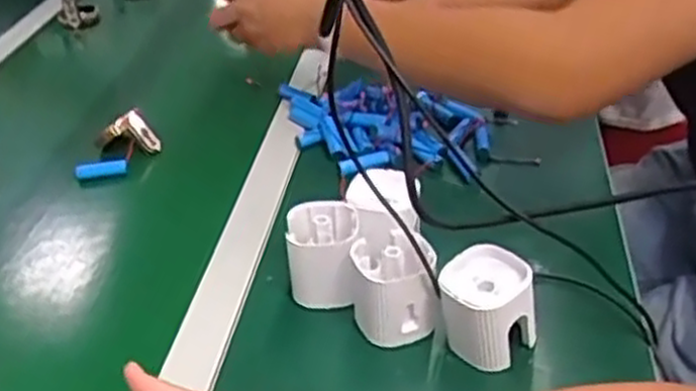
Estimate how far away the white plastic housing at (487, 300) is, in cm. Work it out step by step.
Opposite edges: (487, 243), (487, 372)
True span ≈ 8.8 cm
Apparent span = 372 - 243 = 129 px
Focal length ≈ 790 px
Depth = focal length × true span / apparent span = 790 × 8.8 / 129 = 53.9 cm
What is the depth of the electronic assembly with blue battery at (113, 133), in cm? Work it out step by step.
Opposite edges: (75, 176), (151, 128)
True span ≈ 9.3 cm
Apparent span = √((151 - 75)² + (176 - 128)²) = 90 px
Depth = focal length × true span / apparent span = 790 × 9.3 / 90 = 81.6 cm
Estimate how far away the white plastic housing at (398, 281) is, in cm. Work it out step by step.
Opposite edges: (392, 229), (392, 348)
True span ≈ 8.5 cm
Apparent span = 348 - 229 = 119 px
Depth = focal length × true span / apparent span = 790 × 8.5 / 119 = 56.4 cm
